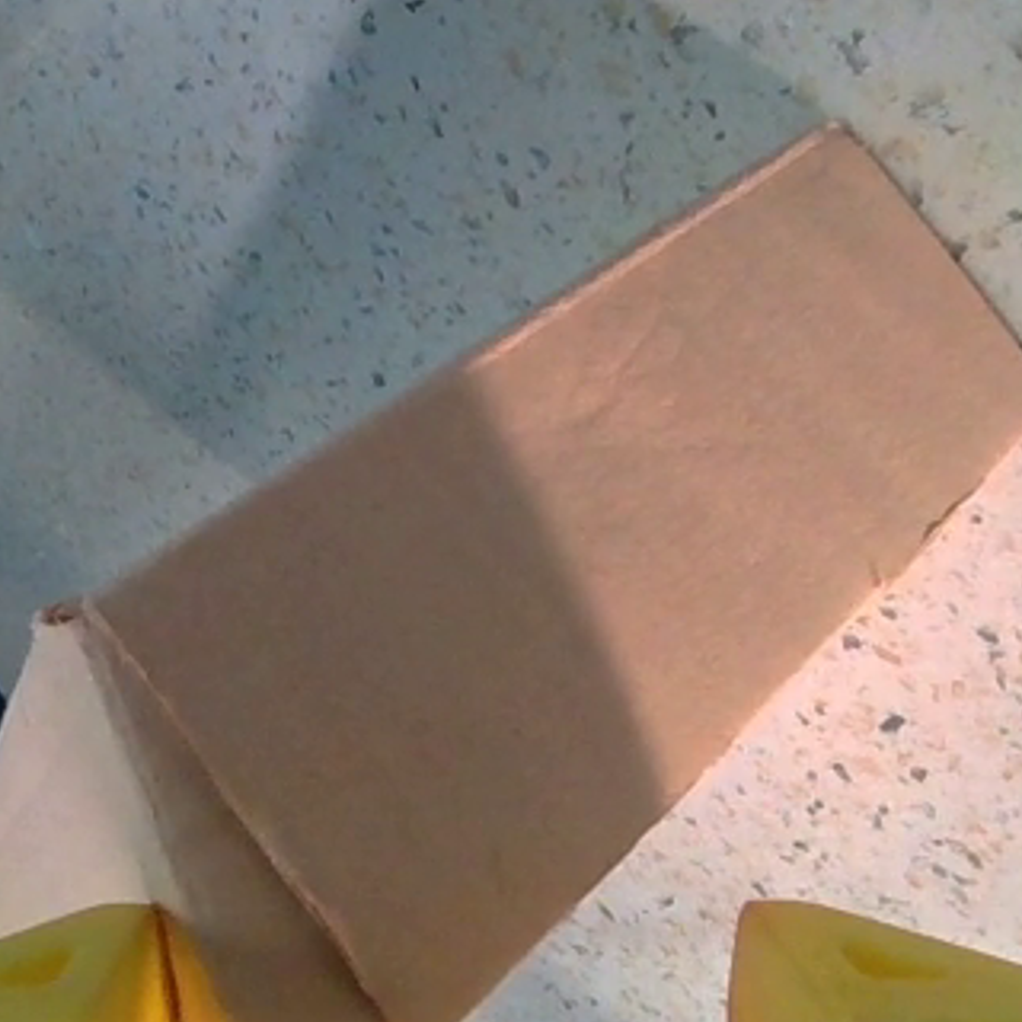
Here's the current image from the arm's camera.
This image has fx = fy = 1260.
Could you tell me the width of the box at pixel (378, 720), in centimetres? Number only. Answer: 4.1
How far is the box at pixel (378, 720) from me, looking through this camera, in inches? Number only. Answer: 3.7
